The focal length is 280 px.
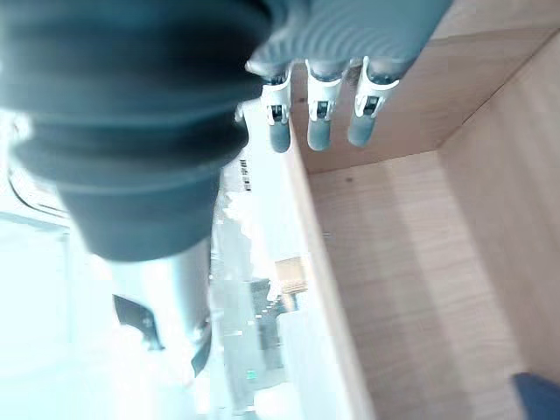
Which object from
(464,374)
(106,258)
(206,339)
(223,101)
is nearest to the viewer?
(223,101)

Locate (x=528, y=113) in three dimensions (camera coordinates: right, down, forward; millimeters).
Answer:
(331, -139, 346)

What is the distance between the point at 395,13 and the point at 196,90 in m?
0.055

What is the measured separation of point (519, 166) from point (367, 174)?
0.644 ft

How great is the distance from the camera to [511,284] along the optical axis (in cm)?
39.4

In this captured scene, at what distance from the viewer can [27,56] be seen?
0.145 feet

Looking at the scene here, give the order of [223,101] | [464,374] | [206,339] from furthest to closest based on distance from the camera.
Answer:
[464,374] → [206,339] → [223,101]

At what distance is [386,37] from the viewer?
2.89 inches

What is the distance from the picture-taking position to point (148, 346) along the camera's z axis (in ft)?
0.369

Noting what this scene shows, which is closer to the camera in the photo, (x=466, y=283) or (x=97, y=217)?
(x=97, y=217)

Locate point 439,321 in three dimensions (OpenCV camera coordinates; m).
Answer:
(0.259, 0.147, 0.415)

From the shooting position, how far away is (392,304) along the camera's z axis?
1.386 ft

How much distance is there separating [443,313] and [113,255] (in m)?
0.474

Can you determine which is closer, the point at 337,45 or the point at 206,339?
the point at 337,45

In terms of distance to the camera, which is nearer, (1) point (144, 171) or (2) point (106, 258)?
(1) point (144, 171)

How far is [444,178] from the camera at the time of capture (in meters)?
0.473

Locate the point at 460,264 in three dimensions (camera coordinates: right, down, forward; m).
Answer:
(0.304, 0.065, 0.436)

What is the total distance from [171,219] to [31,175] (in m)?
0.031

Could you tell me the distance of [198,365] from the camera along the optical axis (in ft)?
0.428

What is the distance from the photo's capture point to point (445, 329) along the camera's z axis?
412 mm

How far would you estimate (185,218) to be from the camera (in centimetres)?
7.7

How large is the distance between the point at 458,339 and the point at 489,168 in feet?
0.838
